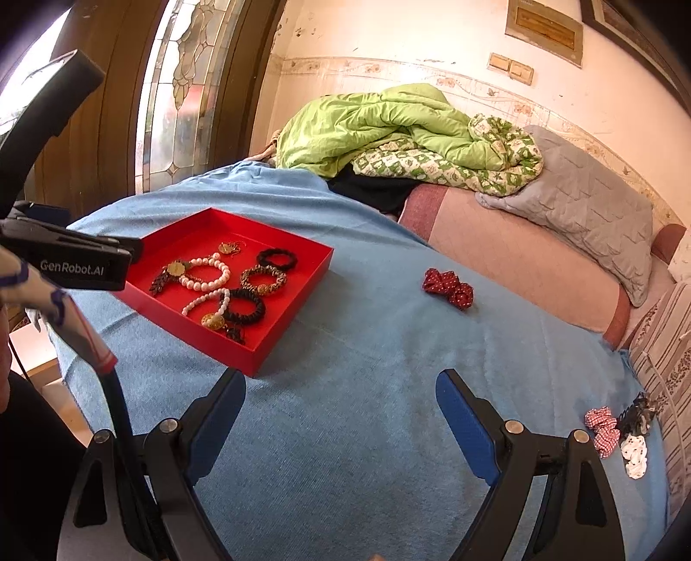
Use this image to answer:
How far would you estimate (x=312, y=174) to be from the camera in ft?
2.346

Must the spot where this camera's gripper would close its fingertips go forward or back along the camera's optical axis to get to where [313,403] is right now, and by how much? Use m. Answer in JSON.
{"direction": "forward", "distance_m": 0.082}

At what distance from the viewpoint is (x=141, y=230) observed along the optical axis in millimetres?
350

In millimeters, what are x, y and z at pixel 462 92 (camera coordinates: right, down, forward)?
(432, -731, 660)

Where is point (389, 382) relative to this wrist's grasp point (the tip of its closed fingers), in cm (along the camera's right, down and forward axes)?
(4.7, 4.8, 12.4)

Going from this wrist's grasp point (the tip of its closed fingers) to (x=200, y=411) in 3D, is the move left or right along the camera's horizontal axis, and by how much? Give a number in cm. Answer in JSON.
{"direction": "left", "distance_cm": 4.8}

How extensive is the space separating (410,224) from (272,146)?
552 mm

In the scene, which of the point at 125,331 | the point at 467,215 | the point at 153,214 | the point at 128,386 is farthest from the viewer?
the point at 467,215

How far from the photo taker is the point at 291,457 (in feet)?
0.541

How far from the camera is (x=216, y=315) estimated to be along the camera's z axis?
245mm

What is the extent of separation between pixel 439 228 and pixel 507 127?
1.235ft

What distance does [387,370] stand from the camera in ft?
0.873

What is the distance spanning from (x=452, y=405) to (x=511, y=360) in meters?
0.324

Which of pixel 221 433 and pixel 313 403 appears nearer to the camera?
pixel 221 433

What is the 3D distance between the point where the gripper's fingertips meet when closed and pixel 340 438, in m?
0.095

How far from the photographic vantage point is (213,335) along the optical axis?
200mm

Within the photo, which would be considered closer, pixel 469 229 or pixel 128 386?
pixel 128 386

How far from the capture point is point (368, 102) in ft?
2.292

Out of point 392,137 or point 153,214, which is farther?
point 392,137

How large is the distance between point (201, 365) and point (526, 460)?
9.34 inches

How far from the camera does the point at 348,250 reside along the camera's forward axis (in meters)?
0.485

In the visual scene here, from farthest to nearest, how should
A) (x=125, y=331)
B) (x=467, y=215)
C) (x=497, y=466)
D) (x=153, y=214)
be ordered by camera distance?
(x=467, y=215), (x=153, y=214), (x=125, y=331), (x=497, y=466)

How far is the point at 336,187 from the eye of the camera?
720mm

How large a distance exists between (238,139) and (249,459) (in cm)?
130.8

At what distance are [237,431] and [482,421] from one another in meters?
0.169

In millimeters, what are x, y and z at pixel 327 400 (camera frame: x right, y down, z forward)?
(-12, 89, 218)

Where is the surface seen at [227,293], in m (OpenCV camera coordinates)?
(-0.123, -0.005, 0.268)
